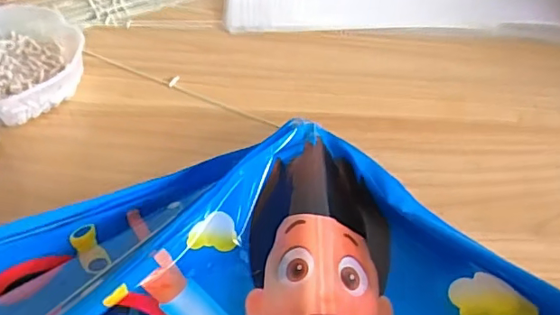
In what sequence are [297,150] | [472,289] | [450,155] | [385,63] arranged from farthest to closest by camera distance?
1. [385,63]
2. [450,155]
3. [297,150]
4. [472,289]

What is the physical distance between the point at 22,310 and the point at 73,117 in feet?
0.734

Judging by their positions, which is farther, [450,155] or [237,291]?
[450,155]

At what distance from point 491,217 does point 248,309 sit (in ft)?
0.829

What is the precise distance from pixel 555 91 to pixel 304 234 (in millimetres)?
377

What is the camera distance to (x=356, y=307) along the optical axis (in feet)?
1.431

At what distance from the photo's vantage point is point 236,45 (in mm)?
653

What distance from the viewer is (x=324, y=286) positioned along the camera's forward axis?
17.08 inches

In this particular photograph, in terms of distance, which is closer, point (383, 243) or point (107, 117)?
point (383, 243)

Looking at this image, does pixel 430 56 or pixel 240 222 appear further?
pixel 430 56

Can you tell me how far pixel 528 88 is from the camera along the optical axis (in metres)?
0.619

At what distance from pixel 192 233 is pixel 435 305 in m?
0.215

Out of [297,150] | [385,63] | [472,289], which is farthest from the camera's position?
[385,63]

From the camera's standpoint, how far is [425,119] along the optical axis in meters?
0.594

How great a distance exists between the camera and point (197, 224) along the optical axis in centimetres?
46.7

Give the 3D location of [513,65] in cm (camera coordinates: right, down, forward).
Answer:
(29.1, -11.5, 64.2)

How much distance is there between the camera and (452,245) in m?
0.453

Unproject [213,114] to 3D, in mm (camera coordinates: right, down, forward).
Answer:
(-74, -49, 594)

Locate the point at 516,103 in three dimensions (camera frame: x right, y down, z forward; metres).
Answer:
(0.275, -0.063, 0.602)

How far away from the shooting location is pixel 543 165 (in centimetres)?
54.3

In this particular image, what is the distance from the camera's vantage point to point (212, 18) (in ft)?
2.247

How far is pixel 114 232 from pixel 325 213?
187 mm

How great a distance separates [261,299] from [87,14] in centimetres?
44.6
